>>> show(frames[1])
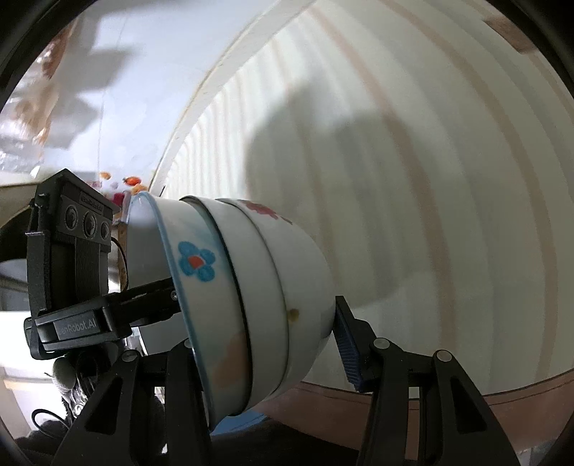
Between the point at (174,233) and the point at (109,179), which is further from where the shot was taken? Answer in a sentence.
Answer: The point at (109,179), it's more distant.
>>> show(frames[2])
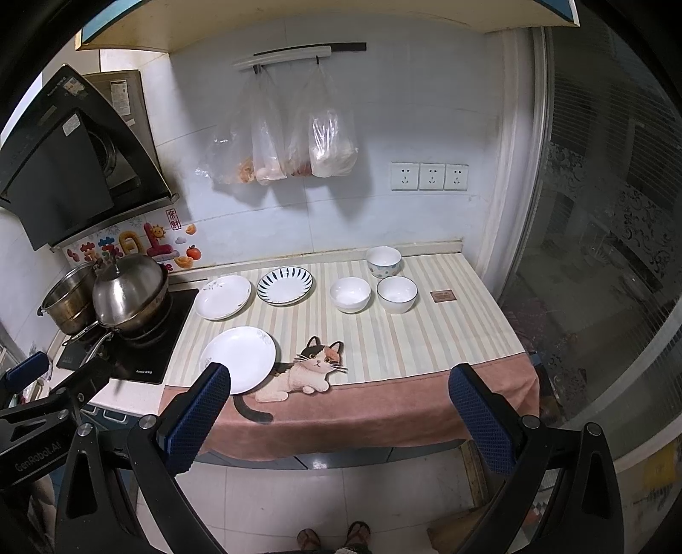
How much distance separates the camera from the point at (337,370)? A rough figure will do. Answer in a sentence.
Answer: Its depth is about 607 millimeters.
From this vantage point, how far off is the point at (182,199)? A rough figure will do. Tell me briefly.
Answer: Roughly 721 millimeters from the viewpoint.
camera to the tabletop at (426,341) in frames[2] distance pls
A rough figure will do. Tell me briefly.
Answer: About 647 millimeters from the camera.
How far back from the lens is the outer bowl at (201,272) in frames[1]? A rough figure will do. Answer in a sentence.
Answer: It's 65 millimeters away.
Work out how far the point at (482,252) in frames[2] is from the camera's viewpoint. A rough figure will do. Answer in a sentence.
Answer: The depth is 833 millimeters.
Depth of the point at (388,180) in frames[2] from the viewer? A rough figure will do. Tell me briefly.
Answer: Estimated at 757 millimeters.
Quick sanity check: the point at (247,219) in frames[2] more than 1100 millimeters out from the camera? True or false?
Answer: false
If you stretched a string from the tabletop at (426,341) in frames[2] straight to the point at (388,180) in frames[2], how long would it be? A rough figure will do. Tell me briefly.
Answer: roughly 490 millimeters
